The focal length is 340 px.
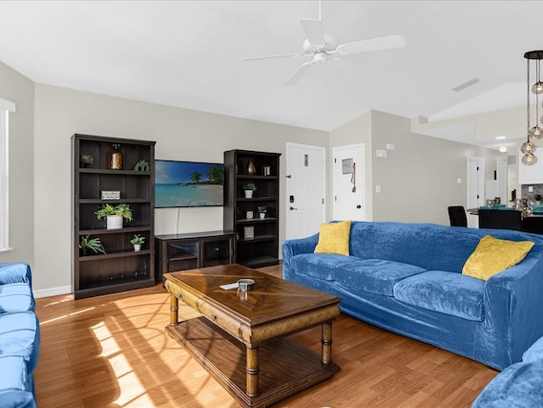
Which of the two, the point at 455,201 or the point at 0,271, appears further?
the point at 455,201

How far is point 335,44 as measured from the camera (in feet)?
8.39

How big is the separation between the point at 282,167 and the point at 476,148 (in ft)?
18.0

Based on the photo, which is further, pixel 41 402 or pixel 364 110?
pixel 364 110

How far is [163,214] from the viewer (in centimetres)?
468

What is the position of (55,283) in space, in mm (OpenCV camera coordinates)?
(-2542, 933, 3933)

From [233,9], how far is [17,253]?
3354 mm

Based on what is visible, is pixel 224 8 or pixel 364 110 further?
pixel 364 110

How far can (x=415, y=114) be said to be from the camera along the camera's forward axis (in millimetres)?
6526

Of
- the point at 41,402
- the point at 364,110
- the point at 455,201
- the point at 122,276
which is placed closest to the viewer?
the point at 41,402

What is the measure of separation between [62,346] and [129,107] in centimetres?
297

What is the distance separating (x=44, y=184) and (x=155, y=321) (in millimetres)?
2133

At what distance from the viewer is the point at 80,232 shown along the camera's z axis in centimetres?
376

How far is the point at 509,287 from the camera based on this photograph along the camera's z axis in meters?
2.16

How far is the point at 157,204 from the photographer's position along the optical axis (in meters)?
4.54

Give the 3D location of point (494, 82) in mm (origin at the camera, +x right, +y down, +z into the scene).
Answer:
(3591, -1954, 5650)

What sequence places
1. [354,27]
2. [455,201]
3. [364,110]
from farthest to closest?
[455,201] → [364,110] → [354,27]

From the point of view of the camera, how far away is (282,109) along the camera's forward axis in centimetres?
539

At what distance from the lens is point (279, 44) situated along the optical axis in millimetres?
3707

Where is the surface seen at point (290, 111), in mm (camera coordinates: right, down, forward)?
(302, -1486, 5500)

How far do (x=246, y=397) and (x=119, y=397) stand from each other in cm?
75

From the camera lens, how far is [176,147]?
4780mm

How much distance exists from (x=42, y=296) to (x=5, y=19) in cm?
282
